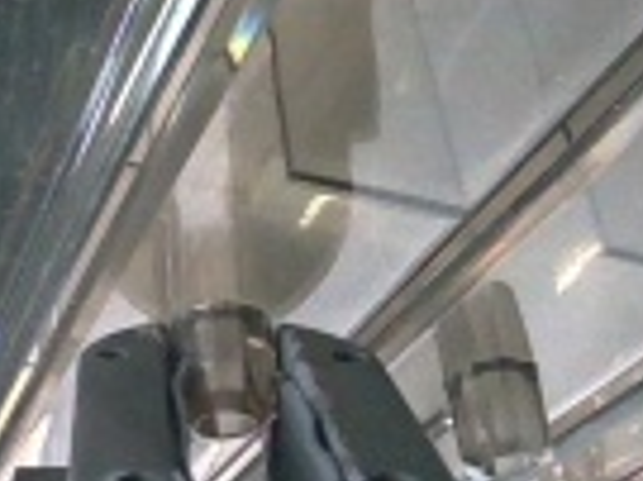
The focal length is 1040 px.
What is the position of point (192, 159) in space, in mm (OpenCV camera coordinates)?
(-10, -6, 81)

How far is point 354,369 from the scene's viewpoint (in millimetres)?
94

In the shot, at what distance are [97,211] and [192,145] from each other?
1.1 centimetres

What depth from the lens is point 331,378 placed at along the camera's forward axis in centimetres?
9.0

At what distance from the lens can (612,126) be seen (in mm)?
81

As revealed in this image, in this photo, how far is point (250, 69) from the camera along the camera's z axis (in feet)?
0.248

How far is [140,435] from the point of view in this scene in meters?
0.081

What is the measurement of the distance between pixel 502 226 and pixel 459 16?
20mm

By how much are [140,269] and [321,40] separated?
2.7 cm

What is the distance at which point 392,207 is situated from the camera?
8.6cm

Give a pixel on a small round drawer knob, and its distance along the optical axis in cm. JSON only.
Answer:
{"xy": [221, 345], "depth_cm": 9.2}

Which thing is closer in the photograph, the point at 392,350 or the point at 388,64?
the point at 388,64

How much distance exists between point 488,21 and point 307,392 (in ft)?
0.110

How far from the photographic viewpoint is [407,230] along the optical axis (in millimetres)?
88

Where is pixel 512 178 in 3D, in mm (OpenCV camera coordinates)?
(14, -5, 84)

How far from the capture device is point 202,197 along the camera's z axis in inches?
3.31

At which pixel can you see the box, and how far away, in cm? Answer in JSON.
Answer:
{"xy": [583, 73], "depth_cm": 7.8}
